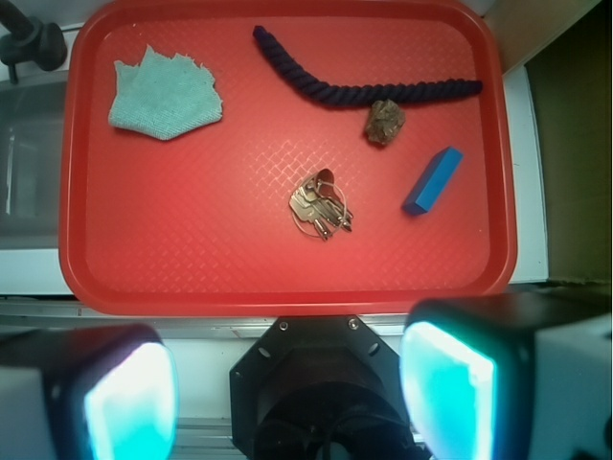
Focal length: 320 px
**does the point at (338,329) exceed 0.5 m in distance from the camera
Answer yes or no.**
no

**From the camera's point of view, is the point at (497,253) more than 0.7 m away? Answer yes or no.**
no

**What distance separates the point at (152,247) from the camera? In meters, please. Number only.**
0.290

